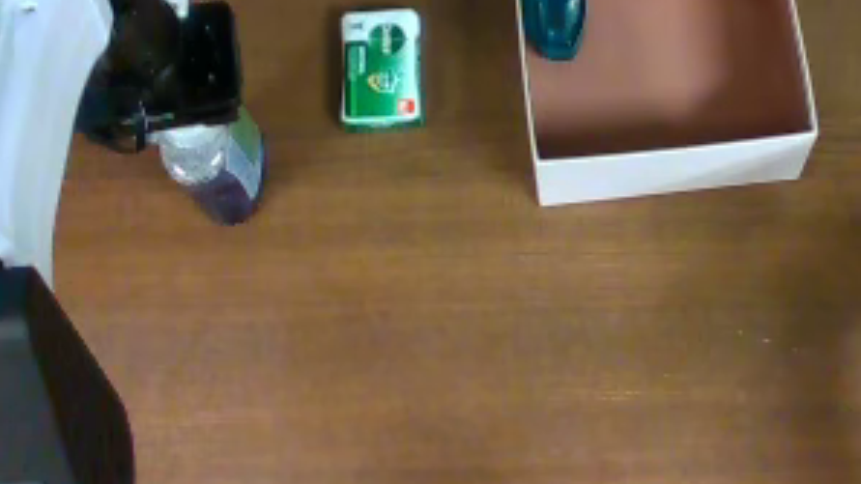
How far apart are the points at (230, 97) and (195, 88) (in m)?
0.021
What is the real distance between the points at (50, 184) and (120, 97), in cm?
20.7
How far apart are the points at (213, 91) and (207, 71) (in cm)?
1.3
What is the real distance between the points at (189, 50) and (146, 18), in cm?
7.6
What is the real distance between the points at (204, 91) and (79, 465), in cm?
31.9
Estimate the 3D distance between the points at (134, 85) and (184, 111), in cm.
4.1
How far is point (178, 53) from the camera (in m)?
0.733
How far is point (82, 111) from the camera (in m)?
0.752
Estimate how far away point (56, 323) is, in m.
0.466
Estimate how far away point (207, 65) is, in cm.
76.4
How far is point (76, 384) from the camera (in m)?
0.478
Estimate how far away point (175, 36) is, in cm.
72.7
